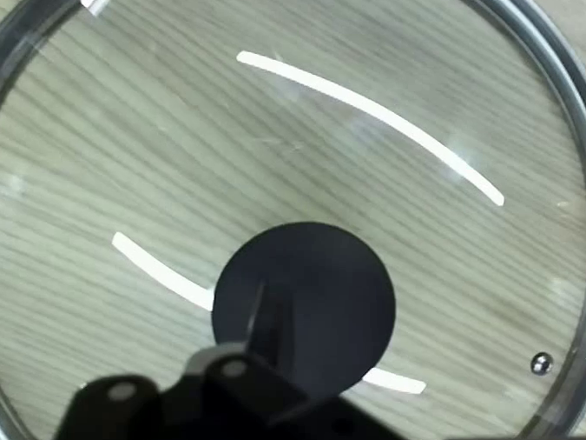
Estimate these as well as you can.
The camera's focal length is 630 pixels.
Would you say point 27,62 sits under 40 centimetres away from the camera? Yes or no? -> yes
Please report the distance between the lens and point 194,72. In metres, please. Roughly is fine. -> 0.25 metres
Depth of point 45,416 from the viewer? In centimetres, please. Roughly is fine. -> 27 centimetres
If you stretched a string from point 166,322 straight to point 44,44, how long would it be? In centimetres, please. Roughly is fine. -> 12 centimetres
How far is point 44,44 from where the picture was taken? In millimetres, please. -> 248 millimetres
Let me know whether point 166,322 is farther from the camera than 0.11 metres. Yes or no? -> yes
